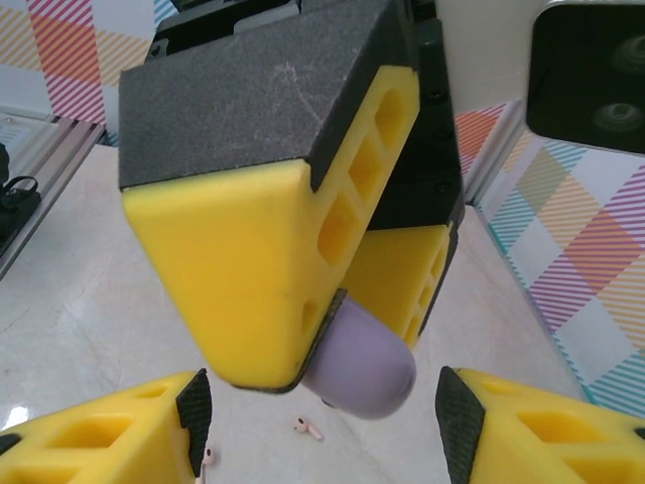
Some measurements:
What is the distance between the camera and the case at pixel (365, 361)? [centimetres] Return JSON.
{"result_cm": 7.7}

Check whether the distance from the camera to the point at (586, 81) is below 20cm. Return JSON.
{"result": true}

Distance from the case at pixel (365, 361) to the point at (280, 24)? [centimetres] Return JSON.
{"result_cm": 6.2}

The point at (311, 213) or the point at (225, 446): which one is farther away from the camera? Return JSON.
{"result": "point at (225, 446)"}

